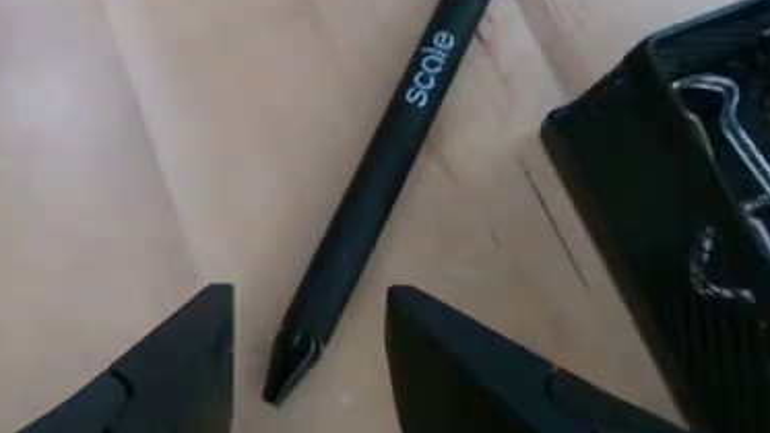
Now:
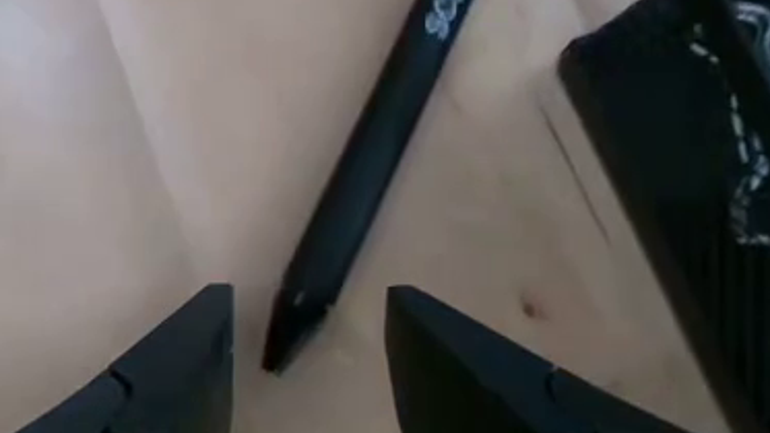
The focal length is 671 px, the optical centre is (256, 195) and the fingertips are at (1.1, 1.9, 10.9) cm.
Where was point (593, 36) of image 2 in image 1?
[569, 107]
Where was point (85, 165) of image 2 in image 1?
[116, 219]
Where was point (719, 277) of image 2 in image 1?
[684, 327]
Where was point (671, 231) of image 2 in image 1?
[644, 284]
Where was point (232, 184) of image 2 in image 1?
[241, 236]
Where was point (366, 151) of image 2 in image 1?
[359, 203]
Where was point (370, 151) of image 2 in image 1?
[363, 203]
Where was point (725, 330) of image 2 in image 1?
[695, 376]
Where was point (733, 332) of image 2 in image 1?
[702, 378]
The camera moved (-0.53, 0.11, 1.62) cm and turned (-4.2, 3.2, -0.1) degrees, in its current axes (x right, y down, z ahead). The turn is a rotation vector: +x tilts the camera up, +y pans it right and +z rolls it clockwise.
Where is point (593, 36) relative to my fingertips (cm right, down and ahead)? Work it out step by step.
Match in image 1: (569, 107)
Lens distortion: small
With the camera's turn undone = (569, 107) rotated by (4.2, -3.2, 0.1) degrees = (528, 60)
Shift in x = 528 − 593 = -65 px
Pixels from centre = 528 − 256 = 272 px
Depth = (focal length × move right − pixels from centre × move ahead) / shift = (671 × (-0.53) − 272 × 1.62) / (-65) = (-355.63 − 440.64) / (-65) = -796.27 / (-65) = 12.3 cm
Right of the camera = (x − centre x) × depth / focal length = (593 − 256) × 12.3 / 671 = 6.2 cm
Down from the camera = (y − centre y) × depth / focal length = (36 − 195) × 12.3 / 671 = -2.9 cm
Offset = (right, down, depth) − fingertips = (6.2, -2.9, 12.3) − (1.1, 1.9, 10.9) = (5.1, -4.8, 1.4) cm
Is that point where the fingertips would close? no
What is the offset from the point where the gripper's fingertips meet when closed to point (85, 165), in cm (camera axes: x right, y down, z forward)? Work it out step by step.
Match in image 1: (116, 219)
Lens distortion: small, but the point shifts too little to triangulate reliably
Estimated depth ≈ 11.7 cm
Right of the camera = (x − centre x) × depth / focal length = (85 − 256) × 11.7 / 671 = -3.0 cm
Down from the camera = (y − centre y) × depth / focal length = (165 − 195) × 11.7 / 671 = -0.5 cm
Offset = (right, down, depth) − fingertips = (-3.0, -0.5, 11.7) − (1.1, 1.9, 10.9) = (-4.1, -2.4, 0.8) cm
Is that point where the fingertips would close? no
